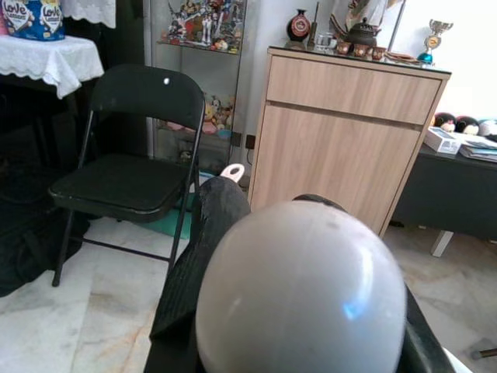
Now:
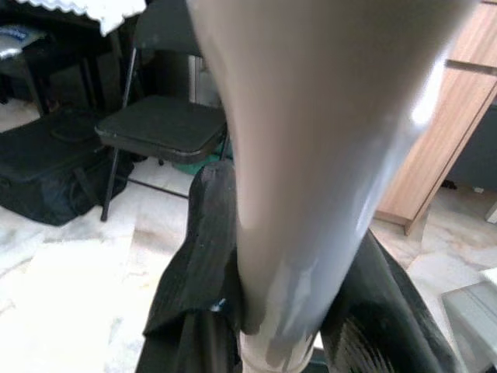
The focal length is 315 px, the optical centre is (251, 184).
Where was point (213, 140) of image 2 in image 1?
[172, 196]
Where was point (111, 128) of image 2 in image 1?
[66, 190]
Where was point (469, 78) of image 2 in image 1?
[397, 132]
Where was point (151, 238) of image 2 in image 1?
[109, 301]
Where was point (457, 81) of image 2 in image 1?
[388, 135]
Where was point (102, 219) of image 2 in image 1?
[54, 284]
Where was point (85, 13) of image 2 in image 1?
[41, 79]
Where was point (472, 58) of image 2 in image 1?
[397, 117]
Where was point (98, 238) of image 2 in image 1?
[48, 306]
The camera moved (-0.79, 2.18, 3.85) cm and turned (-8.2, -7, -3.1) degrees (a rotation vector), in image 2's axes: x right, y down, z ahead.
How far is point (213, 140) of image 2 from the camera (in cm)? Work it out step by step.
Same point in image 1: (172, 196)
Lens distortion: small
Corrected for the turn = (172, 196) rotated by (8.2, 7, 3.1) degrees = (212, 148)
Parallax in y = 148 - 140 = 8 px, too small to triangulate
Depth ≈ 99.5 cm
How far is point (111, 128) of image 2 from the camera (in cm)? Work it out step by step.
Same point in image 1: (66, 190)
Lens distortion: small
Corrected for the turn = (66, 190) rotated by (8.2, 7, 3.1) degrees = (114, 137)
Parallax in y = 137 - 128 = 9 px, too small to triangulate
Depth ≈ 96.1 cm
